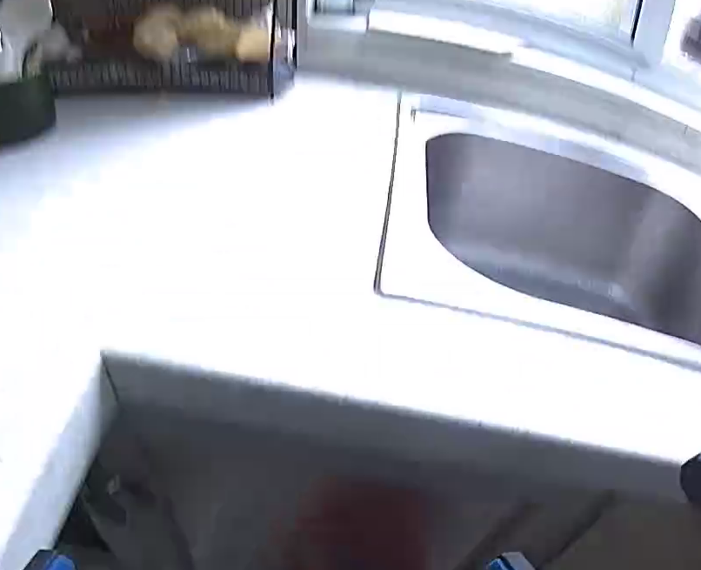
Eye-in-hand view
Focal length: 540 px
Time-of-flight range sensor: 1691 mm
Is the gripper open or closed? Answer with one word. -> Open
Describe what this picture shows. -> A bright white kitchen counter with a metal sink set into it near a window, a dark wire basket holding yellowish items at the back, and blue-and-black gripper tips at the bottom edge.
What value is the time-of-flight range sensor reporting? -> 1691 mm
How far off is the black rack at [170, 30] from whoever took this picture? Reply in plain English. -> The camera sees the black rack at [170, 30] at a depth of 54.1 cm.
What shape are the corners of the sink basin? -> Rounded
